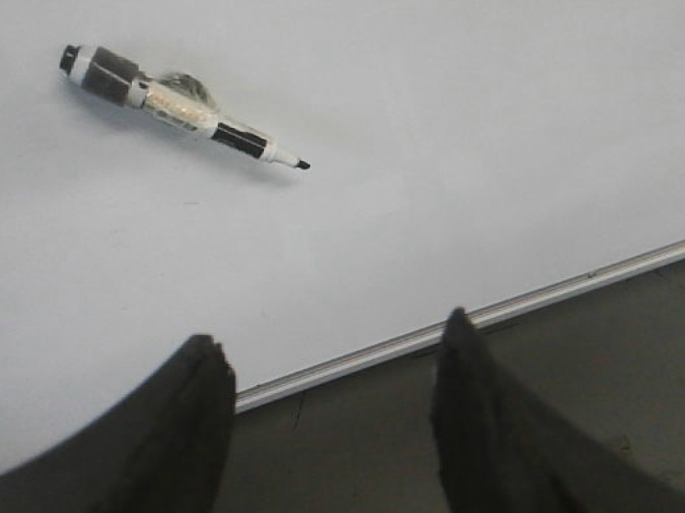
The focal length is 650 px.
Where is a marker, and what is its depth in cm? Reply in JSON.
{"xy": [176, 98], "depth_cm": 33.1}
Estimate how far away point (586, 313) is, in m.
1.218
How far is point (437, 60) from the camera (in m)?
0.380
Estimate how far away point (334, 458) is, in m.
1.130
